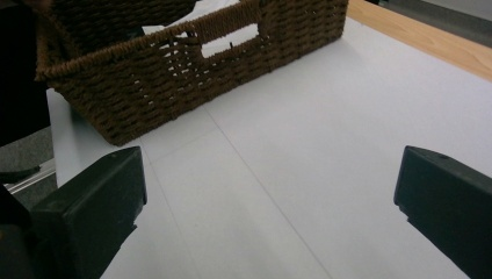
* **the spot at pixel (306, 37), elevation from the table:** 3.0 cm
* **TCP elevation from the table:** 14.1 cm
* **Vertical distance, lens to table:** 23.4 cm
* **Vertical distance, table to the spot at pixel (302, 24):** 5.2 cm
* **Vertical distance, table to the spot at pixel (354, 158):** 0.0 cm
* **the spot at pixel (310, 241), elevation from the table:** 0.0 cm
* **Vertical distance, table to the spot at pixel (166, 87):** 4.9 cm
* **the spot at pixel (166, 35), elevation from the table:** 11.1 cm
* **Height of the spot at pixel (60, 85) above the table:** 10.5 cm
